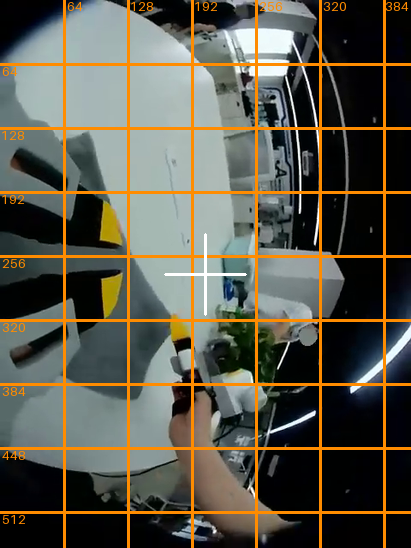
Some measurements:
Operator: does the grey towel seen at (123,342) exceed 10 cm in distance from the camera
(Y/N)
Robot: Y
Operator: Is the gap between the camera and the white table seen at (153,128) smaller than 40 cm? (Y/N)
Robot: Y
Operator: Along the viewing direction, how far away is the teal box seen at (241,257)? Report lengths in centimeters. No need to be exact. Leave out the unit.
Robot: 78
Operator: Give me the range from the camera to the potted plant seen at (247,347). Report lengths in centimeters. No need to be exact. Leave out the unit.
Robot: 66
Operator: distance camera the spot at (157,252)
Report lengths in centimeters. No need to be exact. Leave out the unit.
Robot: 34
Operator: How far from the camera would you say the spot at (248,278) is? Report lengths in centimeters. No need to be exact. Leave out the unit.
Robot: 83
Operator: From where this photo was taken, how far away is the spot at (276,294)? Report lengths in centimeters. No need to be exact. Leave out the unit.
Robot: 330
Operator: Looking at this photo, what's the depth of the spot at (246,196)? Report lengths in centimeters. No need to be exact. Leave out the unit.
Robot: 243
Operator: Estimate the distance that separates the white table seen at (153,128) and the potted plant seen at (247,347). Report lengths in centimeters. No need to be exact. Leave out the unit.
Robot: 76
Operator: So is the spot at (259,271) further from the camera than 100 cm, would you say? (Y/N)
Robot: Y
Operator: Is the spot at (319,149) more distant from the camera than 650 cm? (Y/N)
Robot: N
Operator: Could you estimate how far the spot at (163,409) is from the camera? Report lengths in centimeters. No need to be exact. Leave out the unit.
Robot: 35
